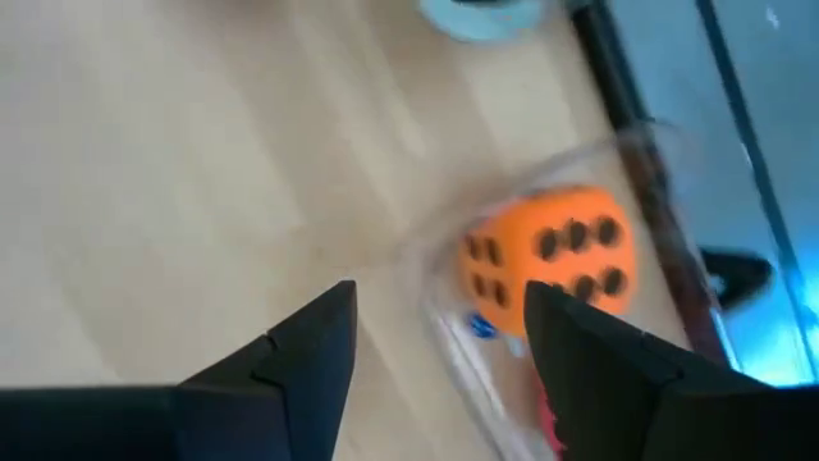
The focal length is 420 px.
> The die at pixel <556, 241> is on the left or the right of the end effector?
Right.
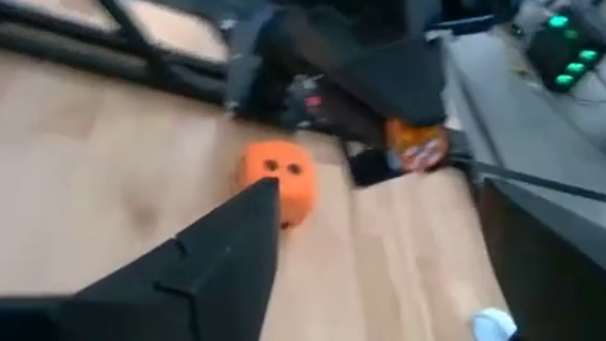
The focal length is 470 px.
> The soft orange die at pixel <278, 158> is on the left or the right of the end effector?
Left.
